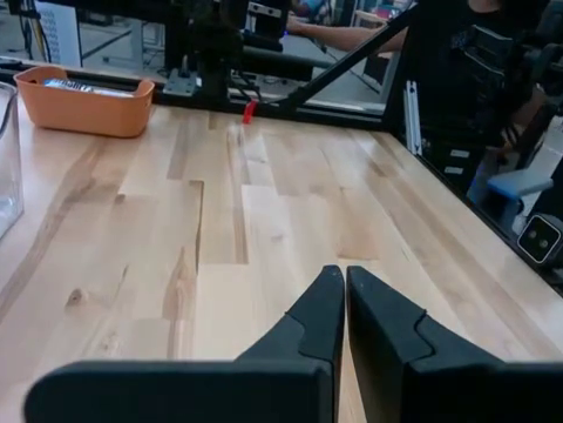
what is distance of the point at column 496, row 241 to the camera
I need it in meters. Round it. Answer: The z-distance from the camera to the point at column 496, row 241 is 0.45 m.
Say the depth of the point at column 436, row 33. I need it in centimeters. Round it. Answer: From the viewpoint of this photo, the point at column 436, row 33 is 69 cm away.
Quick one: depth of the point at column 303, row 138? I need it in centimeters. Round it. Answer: The range from the camera to the point at column 303, row 138 is 66 cm.
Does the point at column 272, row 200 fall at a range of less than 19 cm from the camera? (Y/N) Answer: N
